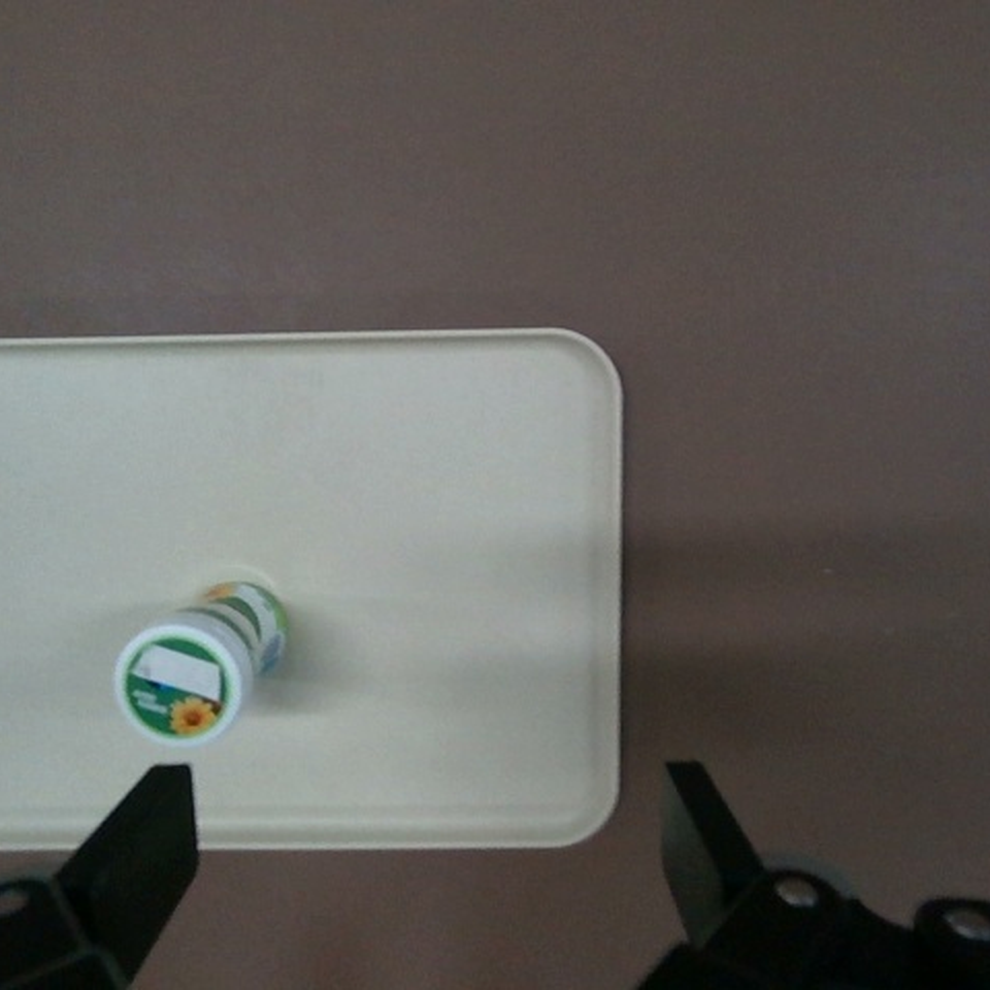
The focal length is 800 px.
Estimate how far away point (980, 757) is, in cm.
42.2
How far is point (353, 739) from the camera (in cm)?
42.0
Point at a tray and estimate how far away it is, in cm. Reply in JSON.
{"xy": [432, 475], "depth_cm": 40.2}
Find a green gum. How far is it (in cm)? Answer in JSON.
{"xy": [184, 679], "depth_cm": 32.9}
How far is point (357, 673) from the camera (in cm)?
41.6
